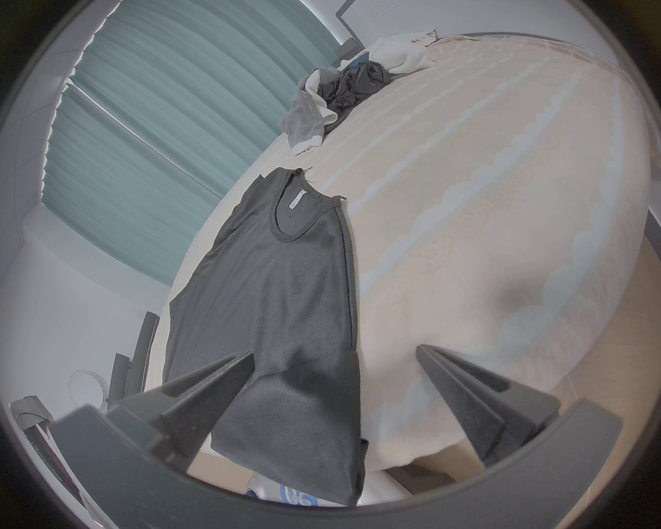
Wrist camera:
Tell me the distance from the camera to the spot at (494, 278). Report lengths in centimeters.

6.6

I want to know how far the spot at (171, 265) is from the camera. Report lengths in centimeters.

183.1

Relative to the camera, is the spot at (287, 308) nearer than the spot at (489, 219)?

Nope.

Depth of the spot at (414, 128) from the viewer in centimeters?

16.4

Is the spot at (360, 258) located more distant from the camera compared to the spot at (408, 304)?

Yep.

